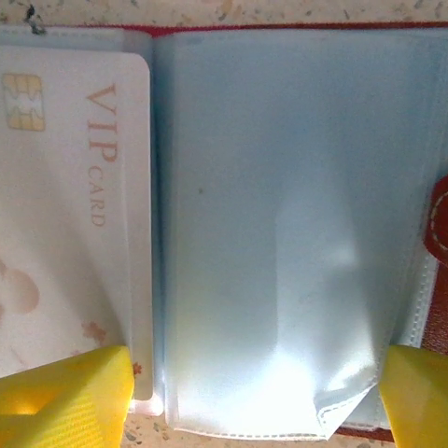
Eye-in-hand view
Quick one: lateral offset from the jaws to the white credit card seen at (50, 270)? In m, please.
For the white credit card seen at (50, 270): 0.049 metres to the left.
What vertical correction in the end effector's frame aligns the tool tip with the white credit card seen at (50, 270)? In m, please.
The gripper's vertical error to the white credit card seen at (50, 270), expressed in its own frame, is 0.025 metres up.
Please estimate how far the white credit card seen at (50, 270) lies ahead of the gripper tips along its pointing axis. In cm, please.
About 0.5 centimetres along the axis.
